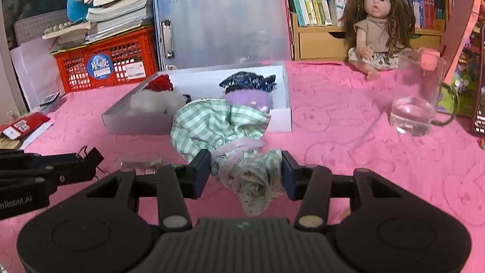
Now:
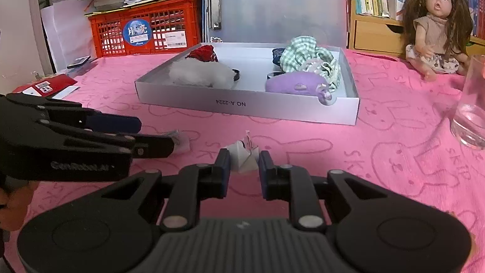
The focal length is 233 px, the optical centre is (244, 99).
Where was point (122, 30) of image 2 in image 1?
[86, 65]
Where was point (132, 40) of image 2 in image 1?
[96, 74]
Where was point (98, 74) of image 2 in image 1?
[69, 110]
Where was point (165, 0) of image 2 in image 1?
[121, 35]
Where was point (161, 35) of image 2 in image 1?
[122, 67]
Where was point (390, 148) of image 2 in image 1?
[323, 147]
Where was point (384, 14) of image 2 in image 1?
[327, 22]
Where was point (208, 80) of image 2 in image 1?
[163, 108]
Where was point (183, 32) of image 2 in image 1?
[141, 63]
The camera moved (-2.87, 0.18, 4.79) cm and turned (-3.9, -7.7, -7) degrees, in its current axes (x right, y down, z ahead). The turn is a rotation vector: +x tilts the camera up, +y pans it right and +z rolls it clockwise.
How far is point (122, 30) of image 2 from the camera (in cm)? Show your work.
Same point in image 1: (86, 65)
Lens distortion: too large to triangulate
Depth: about 59.7 cm
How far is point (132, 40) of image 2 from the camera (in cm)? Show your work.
Same point in image 1: (96, 74)
Lens distortion: too large to triangulate
Depth: about 60.4 cm
